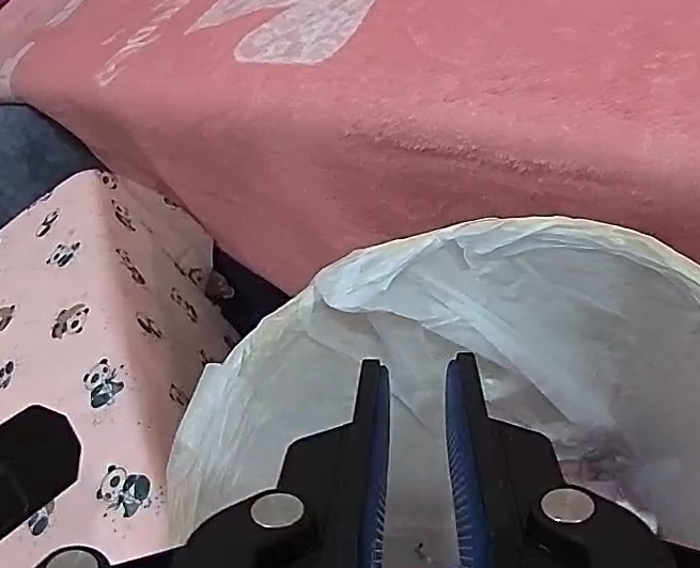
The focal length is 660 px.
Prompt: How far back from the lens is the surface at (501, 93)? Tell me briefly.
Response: That's 31.5 centimetres.

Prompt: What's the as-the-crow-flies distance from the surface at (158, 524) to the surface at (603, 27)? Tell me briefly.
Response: I'd say 33.5 centimetres.

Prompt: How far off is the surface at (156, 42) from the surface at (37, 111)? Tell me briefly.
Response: ~37.2 centimetres

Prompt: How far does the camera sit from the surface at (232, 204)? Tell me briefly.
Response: 56.0 centimetres, roughly.

